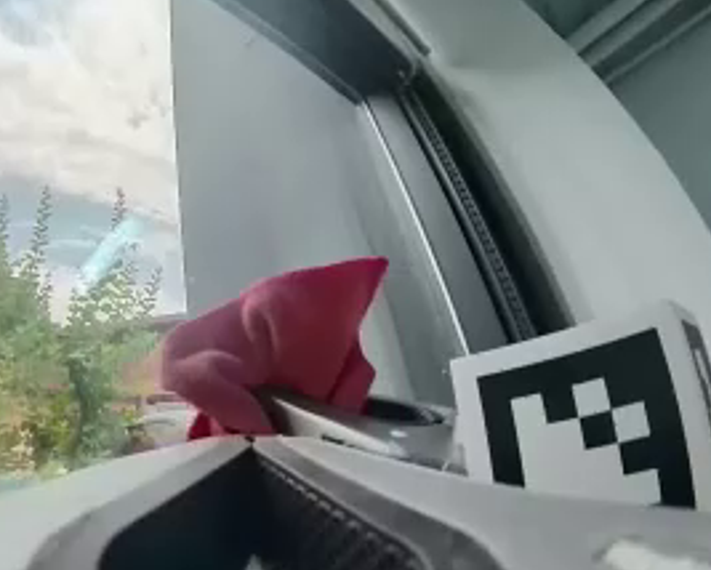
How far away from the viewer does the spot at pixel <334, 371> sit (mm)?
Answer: 206 mm.
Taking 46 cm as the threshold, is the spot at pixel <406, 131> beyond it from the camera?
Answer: Yes.
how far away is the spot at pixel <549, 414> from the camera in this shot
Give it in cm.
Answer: 10.6 cm.
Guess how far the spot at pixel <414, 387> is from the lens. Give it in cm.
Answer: 63.7 cm.
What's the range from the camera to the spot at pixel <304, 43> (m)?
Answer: 0.594 m.
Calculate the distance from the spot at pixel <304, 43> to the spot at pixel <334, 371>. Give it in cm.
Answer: 59.2 cm.
